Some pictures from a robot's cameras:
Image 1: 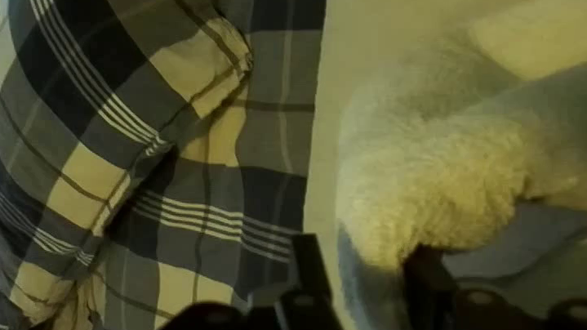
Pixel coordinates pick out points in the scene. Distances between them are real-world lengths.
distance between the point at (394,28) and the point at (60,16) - 46 centimeters.
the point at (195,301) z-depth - 78 centimeters.
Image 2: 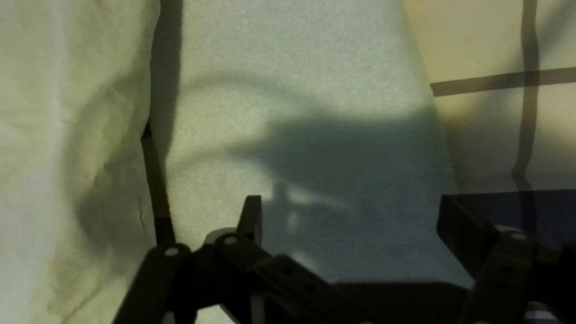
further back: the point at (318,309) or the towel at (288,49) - The towel at (288,49).
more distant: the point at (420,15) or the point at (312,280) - The point at (420,15).
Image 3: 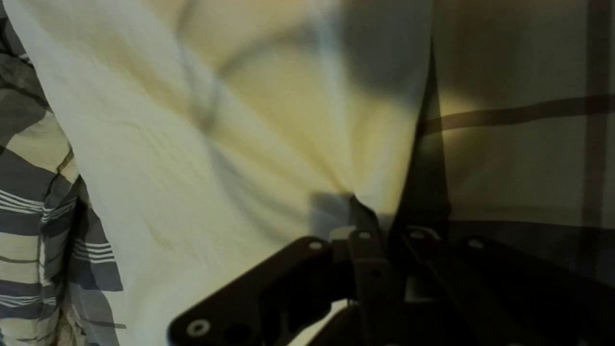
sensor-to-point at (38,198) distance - 49 centimeters.
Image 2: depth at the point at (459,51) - 22 centimeters.
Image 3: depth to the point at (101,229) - 57 centimeters.
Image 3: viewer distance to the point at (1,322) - 70 centimeters.
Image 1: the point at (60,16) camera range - 71 centimeters.
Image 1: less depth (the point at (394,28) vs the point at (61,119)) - The point at (394,28).
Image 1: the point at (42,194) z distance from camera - 83 centimeters.
